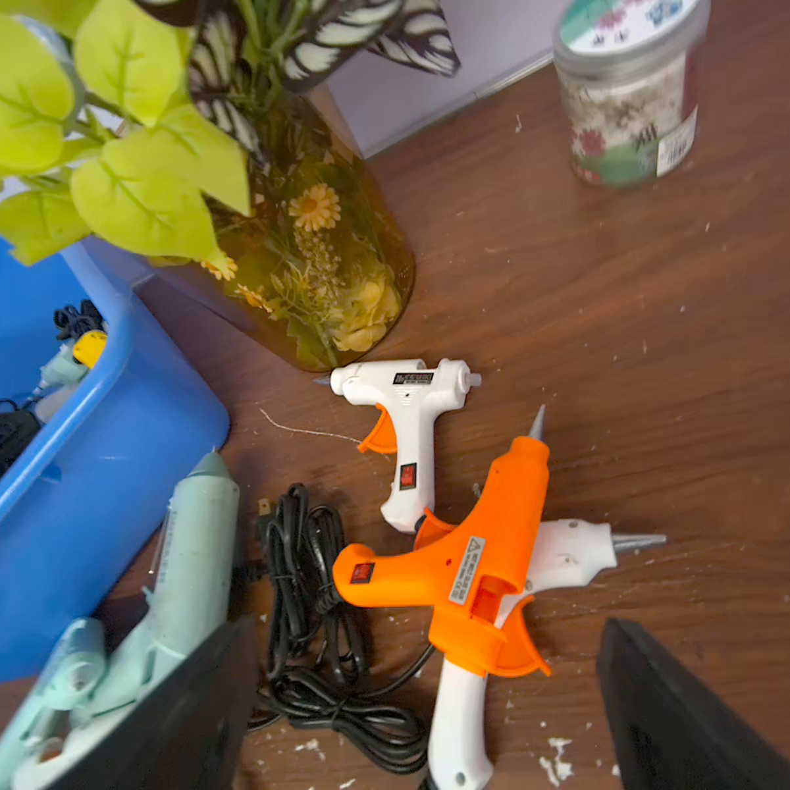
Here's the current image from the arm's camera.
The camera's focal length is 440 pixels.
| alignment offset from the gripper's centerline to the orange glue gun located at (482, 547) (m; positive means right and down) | [0.027, 0.060] |
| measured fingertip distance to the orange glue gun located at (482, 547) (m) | 0.113 |
